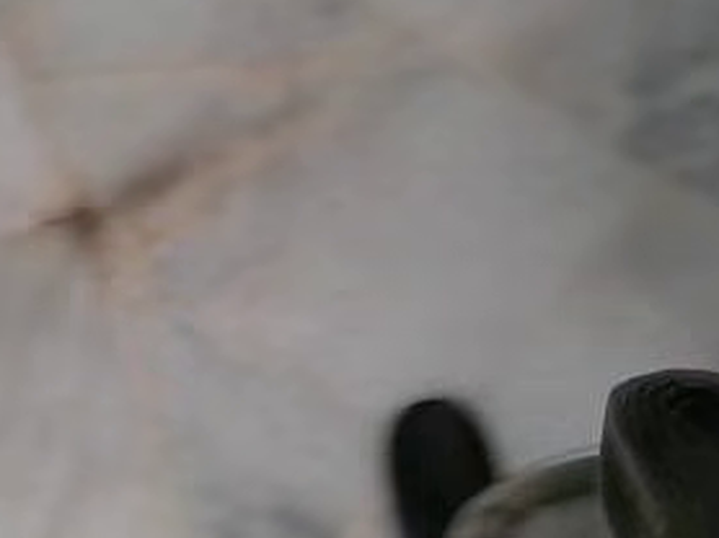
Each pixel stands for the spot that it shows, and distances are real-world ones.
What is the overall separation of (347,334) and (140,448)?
152 mm

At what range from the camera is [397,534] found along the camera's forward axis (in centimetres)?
66.3

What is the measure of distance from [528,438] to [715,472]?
1.980ft

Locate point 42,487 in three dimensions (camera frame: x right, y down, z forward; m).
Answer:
(-0.205, 0.141, 0.656)

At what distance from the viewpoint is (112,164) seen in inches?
27.20

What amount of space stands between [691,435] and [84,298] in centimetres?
62.3

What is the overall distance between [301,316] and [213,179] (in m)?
0.107

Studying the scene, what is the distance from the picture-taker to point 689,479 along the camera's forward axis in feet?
0.287

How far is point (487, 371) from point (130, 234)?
24.6 cm

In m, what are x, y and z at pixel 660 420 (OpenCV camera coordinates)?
(0.025, 0.013, 0.095)

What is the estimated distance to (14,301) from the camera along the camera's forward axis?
0.676 meters

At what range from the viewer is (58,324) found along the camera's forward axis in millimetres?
673

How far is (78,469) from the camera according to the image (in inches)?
25.94

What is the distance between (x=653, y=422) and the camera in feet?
0.315

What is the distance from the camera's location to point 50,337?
0.672m

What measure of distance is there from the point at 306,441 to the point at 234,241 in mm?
137

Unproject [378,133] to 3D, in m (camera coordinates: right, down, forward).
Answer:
(0.010, -0.089, 0.702)

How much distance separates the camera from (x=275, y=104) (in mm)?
700
